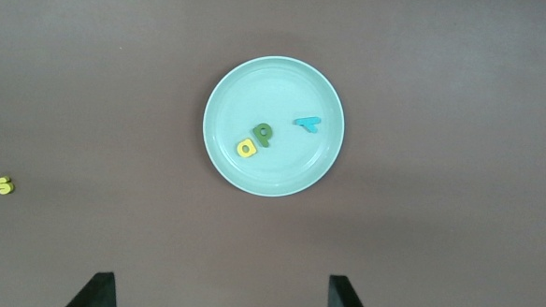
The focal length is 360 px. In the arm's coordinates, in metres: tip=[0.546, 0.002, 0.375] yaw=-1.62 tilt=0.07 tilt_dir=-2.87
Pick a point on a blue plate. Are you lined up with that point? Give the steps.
Blue plate: pixel (275, 117)
Going straight down, the gripper lands at: (233, 145)
Gap right in the picture: about 0.062 m
Gap up in the picture: about 0.039 m
Picture right, in the arm's axes = (cos(yaw), sin(yaw)) = (cos(-1.62), sin(-1.62)) = (-0.049, -0.999)
Picture up, in the arm's axes = (-sin(yaw), cos(yaw)) = (0.999, -0.049)
Move = gap right * picture right + gap up * picture up = 0.062 * (-0.049, -0.999) + 0.039 * (0.999, -0.049) = (0.036, -0.064) m
New position = tip + move = (0.546, 0.002) + (0.036, -0.064) = (0.582, -0.062) m
Length of the move = sqrt(0.036^2 + (-0.064)^2) = 0.073 m
Lined up (within 0.02 m)? 0.073 >= 0.02, so no
